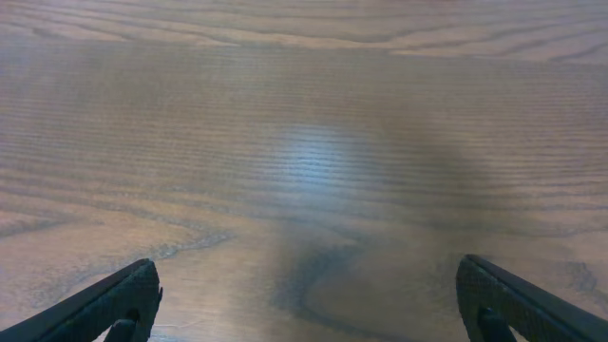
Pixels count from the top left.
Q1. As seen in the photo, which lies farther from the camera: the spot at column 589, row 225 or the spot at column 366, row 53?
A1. the spot at column 366, row 53

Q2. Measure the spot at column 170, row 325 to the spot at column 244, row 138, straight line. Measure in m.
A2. 0.131m

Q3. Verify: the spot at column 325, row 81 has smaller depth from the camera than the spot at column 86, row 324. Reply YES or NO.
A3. NO

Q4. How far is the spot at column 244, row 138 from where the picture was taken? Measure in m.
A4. 0.234m

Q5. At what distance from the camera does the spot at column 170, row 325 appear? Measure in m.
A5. 0.171m

